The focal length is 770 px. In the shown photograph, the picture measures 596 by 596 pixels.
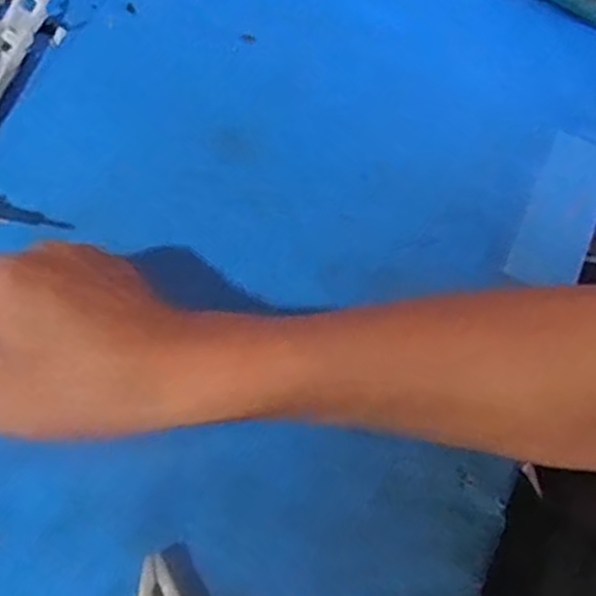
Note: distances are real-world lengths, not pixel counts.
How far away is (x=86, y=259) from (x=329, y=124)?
0.190 metres

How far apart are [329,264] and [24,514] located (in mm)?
199

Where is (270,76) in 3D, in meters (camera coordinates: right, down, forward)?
(-0.018, -0.142, 0.487)

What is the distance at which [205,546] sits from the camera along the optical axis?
14.99 inches

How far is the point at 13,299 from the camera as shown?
32.9 centimetres

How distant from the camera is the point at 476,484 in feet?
1.274

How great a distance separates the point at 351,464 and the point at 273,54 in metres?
0.265

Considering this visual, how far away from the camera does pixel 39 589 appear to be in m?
0.373

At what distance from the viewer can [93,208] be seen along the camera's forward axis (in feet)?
1.472

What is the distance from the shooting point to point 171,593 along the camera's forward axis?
357 mm

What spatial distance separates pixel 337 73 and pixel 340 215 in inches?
4.03

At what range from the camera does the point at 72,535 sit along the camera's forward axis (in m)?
0.382

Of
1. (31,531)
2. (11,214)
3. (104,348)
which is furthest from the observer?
(11,214)

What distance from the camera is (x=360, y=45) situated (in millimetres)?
496

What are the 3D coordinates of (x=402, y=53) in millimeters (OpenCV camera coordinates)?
(69, -161, 496)

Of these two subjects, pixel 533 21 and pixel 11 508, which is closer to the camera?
pixel 11 508

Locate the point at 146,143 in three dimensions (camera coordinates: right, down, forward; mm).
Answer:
(-92, -95, 472)

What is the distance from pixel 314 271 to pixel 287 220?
3.7 cm

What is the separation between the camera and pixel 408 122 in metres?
0.479

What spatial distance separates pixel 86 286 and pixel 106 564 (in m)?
0.135

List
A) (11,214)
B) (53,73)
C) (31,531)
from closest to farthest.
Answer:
(31,531), (11,214), (53,73)

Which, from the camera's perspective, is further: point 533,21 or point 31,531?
point 533,21

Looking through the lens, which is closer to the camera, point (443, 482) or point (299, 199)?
point (443, 482)
